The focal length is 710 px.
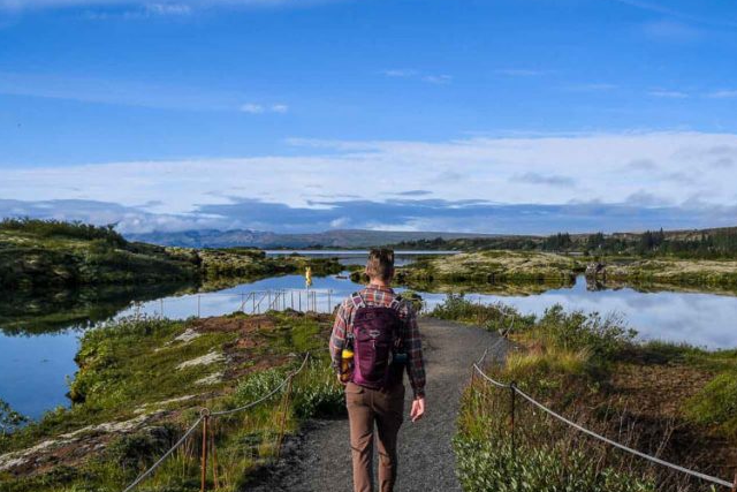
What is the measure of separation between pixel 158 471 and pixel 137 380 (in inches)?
493

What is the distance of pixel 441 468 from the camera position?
29.4 ft

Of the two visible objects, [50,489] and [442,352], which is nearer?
[50,489]

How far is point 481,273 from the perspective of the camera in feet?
247

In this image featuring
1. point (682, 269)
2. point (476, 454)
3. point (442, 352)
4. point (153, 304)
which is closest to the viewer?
point (476, 454)

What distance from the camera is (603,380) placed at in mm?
14653

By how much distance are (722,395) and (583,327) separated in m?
7.51

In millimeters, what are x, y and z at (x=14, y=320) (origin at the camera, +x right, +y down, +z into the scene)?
(-18776, 4010, 37414)

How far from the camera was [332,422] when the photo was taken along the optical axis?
471 inches

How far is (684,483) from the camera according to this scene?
7.58 metres

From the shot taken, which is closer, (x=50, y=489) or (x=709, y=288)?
(x=50, y=489)

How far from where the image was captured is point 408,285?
65.3m

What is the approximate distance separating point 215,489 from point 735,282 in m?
63.8

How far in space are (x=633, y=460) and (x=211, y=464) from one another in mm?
5156

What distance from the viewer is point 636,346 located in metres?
20.5

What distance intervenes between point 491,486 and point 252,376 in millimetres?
8265

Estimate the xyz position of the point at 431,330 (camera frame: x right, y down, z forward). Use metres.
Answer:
(2.17, 2.93, 24.40)

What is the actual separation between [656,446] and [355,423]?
20.2ft

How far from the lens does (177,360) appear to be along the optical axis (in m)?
22.4

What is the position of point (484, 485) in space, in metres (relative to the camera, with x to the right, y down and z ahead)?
(1.19, 2.47, 7.22)

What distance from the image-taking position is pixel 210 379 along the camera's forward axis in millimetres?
17226

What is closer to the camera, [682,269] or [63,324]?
[63,324]

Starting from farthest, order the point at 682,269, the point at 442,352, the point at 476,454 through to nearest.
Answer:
the point at 682,269 > the point at 442,352 > the point at 476,454
